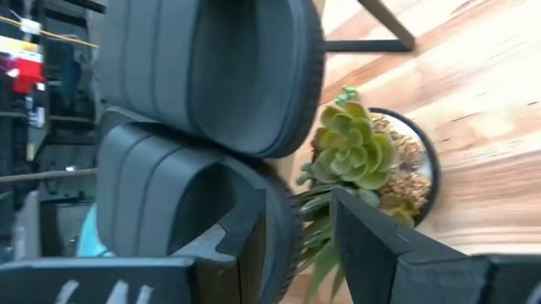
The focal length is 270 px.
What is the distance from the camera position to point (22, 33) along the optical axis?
2166mm

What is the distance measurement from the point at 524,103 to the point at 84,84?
4196mm

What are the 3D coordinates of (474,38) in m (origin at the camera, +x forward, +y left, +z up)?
(0.215, -0.157, 0.091)

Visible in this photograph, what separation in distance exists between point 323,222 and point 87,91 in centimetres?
414.0

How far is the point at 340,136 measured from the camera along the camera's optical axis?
205 mm

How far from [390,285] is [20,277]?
0.215 ft

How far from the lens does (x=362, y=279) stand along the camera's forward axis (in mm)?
76

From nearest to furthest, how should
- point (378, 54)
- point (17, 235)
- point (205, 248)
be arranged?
point (205, 248), point (378, 54), point (17, 235)

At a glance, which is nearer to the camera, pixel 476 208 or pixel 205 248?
pixel 205 248

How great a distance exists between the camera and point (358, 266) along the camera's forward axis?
0.257ft

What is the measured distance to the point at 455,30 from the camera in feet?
0.735

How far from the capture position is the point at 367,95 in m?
0.274

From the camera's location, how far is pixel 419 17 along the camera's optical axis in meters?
0.242

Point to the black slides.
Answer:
[211,76]

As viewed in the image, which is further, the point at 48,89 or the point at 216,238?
the point at 48,89

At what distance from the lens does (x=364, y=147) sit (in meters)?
0.196

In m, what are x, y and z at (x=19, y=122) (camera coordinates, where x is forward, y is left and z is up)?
(3.094, 2.928, 0.355)

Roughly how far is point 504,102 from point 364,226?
0.668 ft
